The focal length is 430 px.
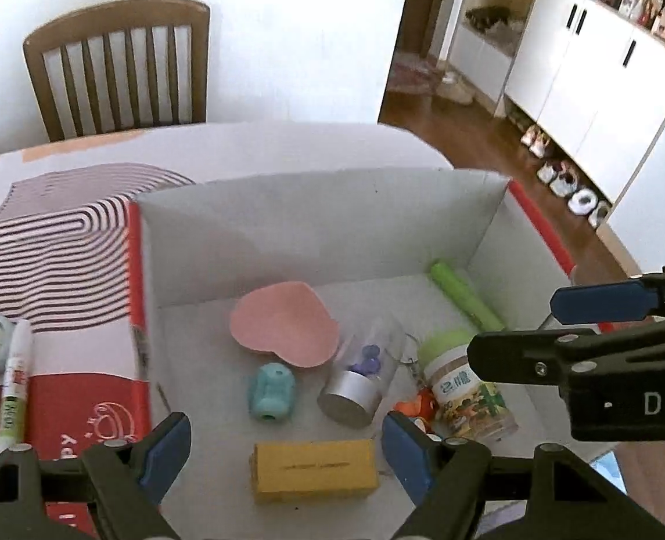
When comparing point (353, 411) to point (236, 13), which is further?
point (236, 13)

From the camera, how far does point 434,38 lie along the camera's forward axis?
2.66m

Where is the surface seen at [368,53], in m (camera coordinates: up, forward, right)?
(0.621, 1.133, 0.114)

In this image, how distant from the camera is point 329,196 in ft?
0.94

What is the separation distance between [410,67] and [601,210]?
151.2 centimetres

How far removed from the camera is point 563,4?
165.6 cm

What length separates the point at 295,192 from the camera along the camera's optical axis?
0.908 feet

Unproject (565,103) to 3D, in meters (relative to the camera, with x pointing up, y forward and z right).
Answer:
(0.858, 1.853, 1.184)

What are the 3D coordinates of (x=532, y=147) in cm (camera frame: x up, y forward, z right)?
(69.4, 215.8, 110.5)

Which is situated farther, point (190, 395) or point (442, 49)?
point (442, 49)

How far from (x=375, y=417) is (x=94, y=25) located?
102.1 cm

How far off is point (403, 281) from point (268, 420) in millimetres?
167

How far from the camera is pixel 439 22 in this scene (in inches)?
101.07

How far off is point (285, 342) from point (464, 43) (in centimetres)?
283.4

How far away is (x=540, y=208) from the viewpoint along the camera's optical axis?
6.163 feet

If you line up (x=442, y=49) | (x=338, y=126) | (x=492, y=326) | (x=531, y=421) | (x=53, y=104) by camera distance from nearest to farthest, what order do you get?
(x=531, y=421)
(x=492, y=326)
(x=338, y=126)
(x=53, y=104)
(x=442, y=49)

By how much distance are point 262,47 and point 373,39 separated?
0.31 metres

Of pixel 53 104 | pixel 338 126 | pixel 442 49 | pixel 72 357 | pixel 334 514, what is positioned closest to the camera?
pixel 334 514

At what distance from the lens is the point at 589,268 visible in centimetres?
166.0

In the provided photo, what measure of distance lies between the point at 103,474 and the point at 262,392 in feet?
0.63

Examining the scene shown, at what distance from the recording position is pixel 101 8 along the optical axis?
0.77 meters

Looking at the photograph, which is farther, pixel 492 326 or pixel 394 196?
pixel 492 326

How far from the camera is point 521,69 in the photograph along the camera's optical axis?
2.09m
